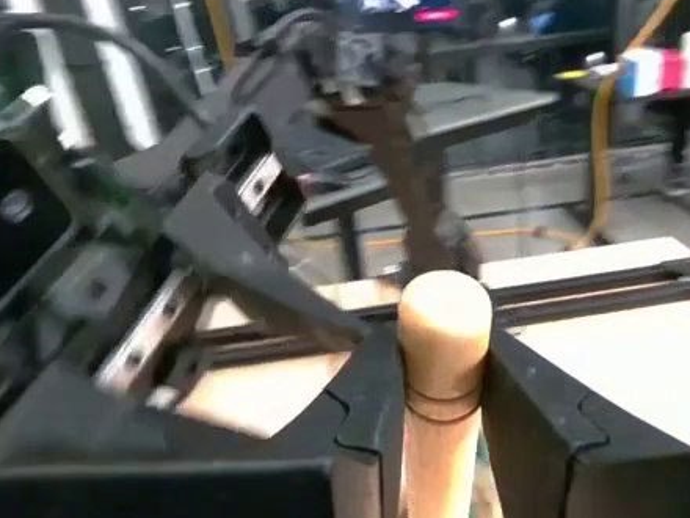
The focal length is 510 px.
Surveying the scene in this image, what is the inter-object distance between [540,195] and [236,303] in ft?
10.575

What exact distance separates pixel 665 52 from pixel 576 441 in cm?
247.6

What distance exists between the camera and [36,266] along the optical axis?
16.9 cm

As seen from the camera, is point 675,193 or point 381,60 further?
point 675,193

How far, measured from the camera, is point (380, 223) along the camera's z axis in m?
2.999

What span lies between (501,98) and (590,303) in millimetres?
802

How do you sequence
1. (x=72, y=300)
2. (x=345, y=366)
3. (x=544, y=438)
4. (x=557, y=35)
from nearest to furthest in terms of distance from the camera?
(x=544, y=438)
(x=345, y=366)
(x=72, y=300)
(x=557, y=35)

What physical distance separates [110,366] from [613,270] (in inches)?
29.04

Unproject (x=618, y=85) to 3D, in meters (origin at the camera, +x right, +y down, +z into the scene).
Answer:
(1.209, -0.766, 2.107)

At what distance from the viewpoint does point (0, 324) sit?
16.2cm

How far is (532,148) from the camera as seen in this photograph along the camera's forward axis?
365.6cm

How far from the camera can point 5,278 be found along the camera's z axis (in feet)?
0.533

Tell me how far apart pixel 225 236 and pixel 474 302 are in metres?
0.106

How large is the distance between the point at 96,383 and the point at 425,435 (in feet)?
0.326

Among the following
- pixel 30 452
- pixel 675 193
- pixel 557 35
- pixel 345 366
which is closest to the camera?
pixel 345 366

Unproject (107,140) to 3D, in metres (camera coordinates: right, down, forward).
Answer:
(-0.249, -0.125, 0.562)

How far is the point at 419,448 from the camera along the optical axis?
108mm

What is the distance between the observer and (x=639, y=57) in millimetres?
1967

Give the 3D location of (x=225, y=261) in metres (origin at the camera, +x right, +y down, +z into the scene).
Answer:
(-0.038, 0.001, 0.171)

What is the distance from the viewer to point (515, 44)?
135.22 inches

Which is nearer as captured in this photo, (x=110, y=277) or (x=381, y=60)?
(x=110, y=277)

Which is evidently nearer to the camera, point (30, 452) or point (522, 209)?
point (30, 452)

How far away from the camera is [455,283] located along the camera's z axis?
0.304ft
